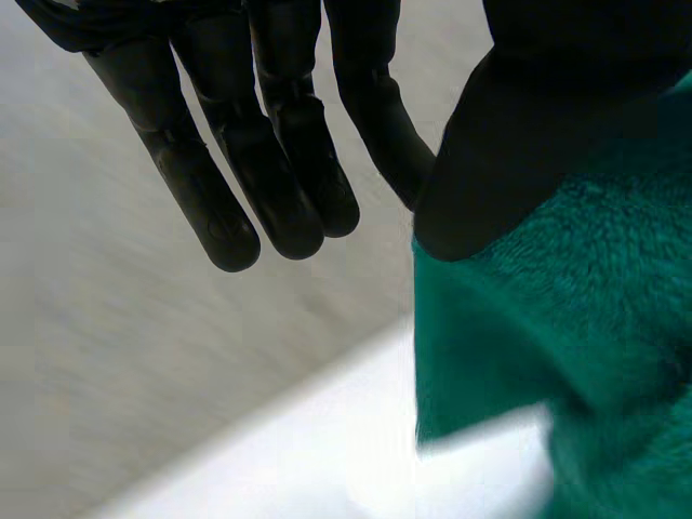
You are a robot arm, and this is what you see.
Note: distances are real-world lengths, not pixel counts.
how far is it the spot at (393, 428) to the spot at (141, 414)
~31.4 cm
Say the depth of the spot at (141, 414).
~52.8 cm
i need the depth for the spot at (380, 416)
~49.9 cm
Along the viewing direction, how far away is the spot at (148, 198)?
~53.5 cm
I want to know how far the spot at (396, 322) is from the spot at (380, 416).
~20.6 cm
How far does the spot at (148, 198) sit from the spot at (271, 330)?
~23.7 cm
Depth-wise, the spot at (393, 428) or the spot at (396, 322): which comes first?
the spot at (393, 428)
